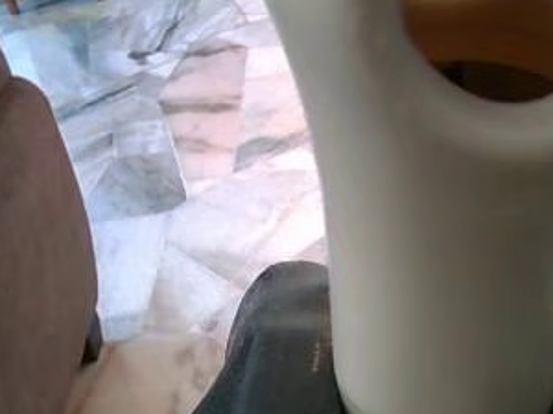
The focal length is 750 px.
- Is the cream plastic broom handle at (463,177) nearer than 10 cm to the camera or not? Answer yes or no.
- yes
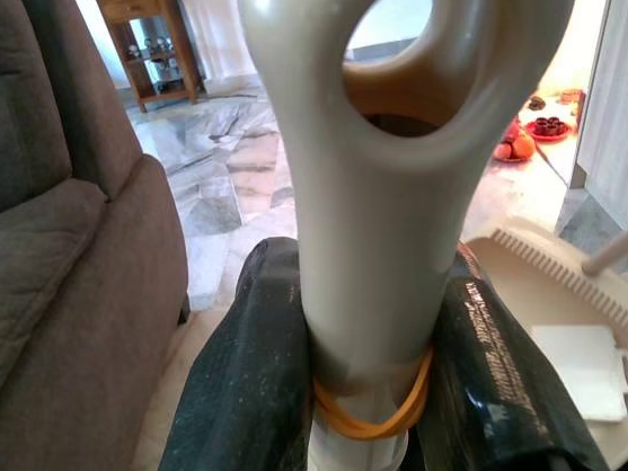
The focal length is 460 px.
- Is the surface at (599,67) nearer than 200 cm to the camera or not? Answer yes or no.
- yes
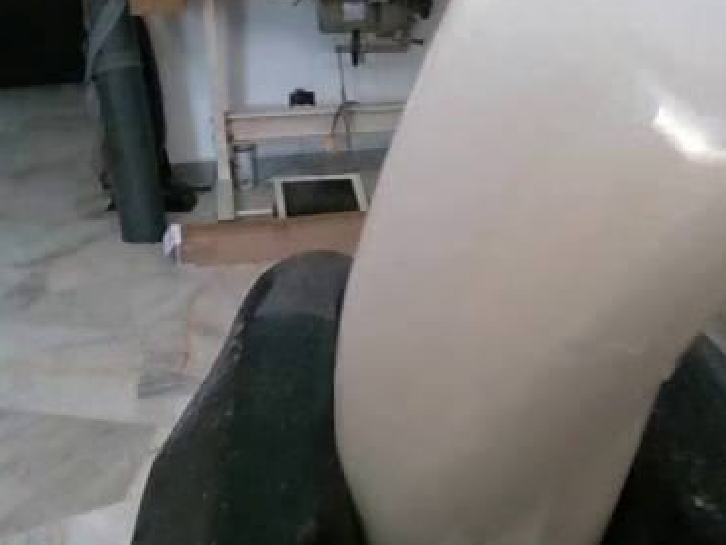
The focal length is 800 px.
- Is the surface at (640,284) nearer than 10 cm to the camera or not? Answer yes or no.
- yes
